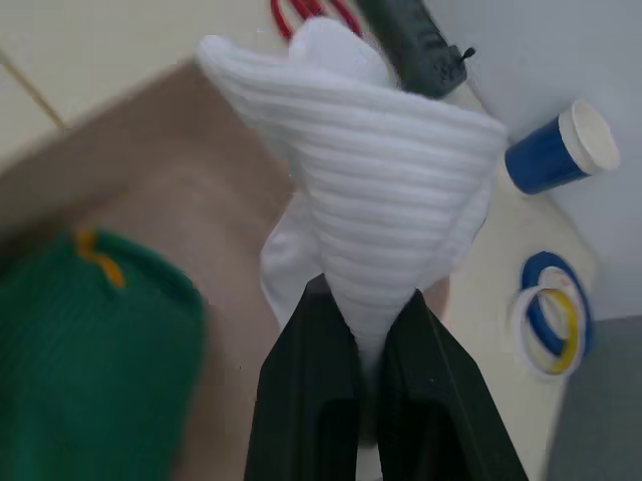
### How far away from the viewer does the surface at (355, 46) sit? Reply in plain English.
The surface at (355, 46) has a depth from the camera of 92 millimeters.

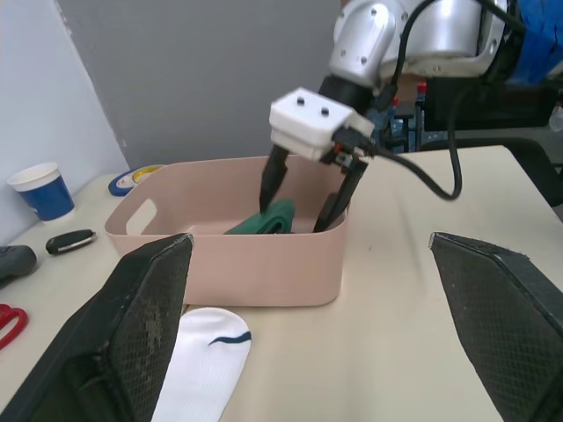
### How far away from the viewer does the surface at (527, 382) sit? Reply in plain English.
The surface at (527, 382) has a depth from the camera of 63 millimeters.

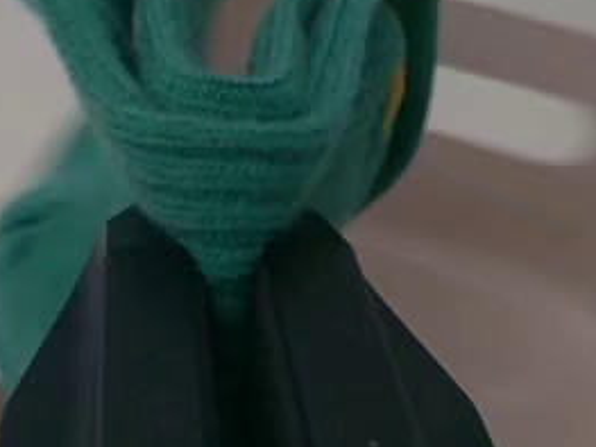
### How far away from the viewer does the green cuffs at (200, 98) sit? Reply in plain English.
The green cuffs at (200, 98) has a depth from the camera of 75 millimeters.

